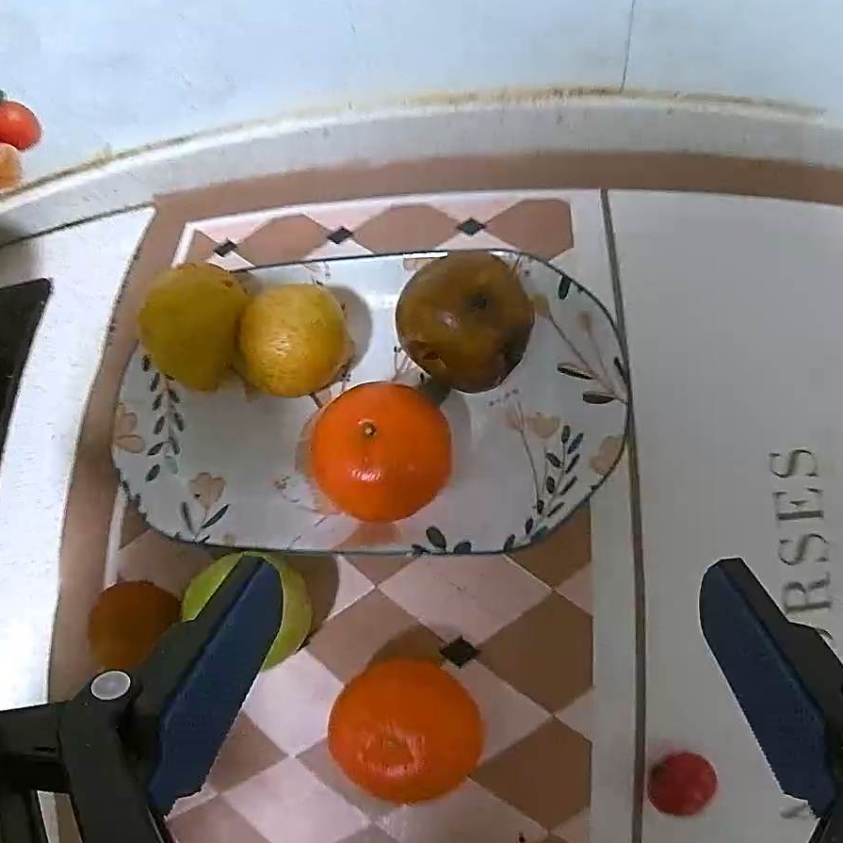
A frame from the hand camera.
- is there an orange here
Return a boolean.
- True
